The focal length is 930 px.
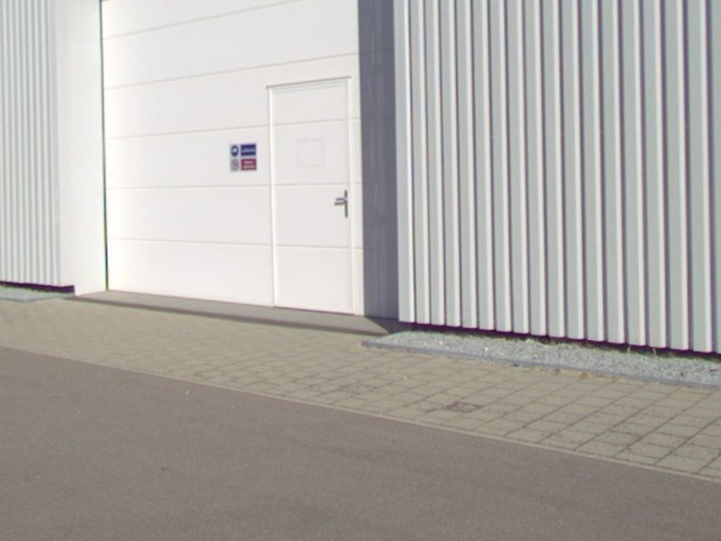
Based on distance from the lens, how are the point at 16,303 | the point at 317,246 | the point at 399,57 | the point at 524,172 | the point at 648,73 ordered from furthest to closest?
1. the point at 16,303
2. the point at 317,246
3. the point at 399,57
4. the point at 524,172
5. the point at 648,73

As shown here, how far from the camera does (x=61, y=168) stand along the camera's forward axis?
10849 mm

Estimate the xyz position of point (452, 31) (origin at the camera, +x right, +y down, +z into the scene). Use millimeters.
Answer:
(721, -1850, 7313)

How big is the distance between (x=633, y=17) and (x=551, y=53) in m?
0.63

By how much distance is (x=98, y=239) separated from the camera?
11.3m

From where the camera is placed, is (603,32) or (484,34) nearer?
(603,32)

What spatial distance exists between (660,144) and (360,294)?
11.3 feet

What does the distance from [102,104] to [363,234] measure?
14.1 ft

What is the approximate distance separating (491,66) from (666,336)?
232 cm

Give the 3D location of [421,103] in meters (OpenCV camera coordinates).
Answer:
(0.49, -1.33, 7.55)

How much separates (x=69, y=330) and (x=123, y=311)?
1.36m

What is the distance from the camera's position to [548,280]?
703cm

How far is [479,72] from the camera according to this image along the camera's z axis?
7.18 m

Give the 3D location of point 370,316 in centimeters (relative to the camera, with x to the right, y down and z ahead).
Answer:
(8, 41, 891)

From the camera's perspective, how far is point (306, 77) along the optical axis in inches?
360

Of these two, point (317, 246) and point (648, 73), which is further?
point (317, 246)

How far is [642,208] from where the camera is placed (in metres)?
6.53

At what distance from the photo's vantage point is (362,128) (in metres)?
8.78

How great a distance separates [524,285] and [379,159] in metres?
2.17

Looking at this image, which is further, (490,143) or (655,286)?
(490,143)

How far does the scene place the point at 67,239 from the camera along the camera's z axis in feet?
36.0

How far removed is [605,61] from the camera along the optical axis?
6.62m

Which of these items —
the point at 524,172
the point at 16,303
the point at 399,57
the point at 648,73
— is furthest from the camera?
the point at 16,303
